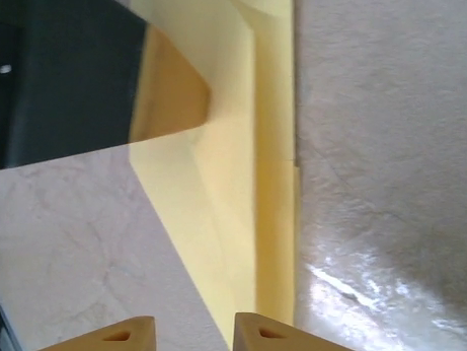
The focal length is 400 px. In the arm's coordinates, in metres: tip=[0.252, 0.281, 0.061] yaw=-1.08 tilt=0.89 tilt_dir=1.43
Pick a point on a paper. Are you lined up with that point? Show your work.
Paper: pixel (217, 180)
Spot straight below the gripper: (311, 292)
Error right in the picture ≈ -0.040 m
Error up in the picture ≈ 0.038 m
Picture right, in the arm's axes = (cos(yaw), sin(yaw)) = (cos(-1.08), sin(-1.08)) = (0.471, -0.882)
Picture up, in the arm's axes = (-sin(yaw), cos(yaw)) = (0.882, 0.471)
Move = error right × picture right + error up × picture up = -0.040 × (0.471, -0.882) + 0.038 × (0.882, 0.471) = (0.015, 0.053) m
New position = tip + move = (0.252, 0.281) + (0.015, 0.053) = (0.267, 0.334) m
Distance to move = √(0.015² + 0.053²) = 0.055 m
Lined up (within 0.02 m)? 0.055 ≥ 0.02, so no
